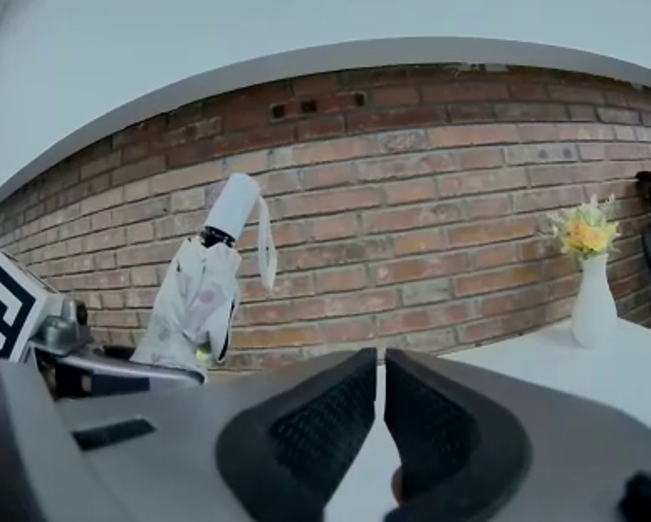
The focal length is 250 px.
the small umbrella at (202, 286) observed depth (cm): 19.1
camera range to the brick wall at (425, 217) (cm): 52.3
depth to the spot at (198, 264) (cm): 19.6
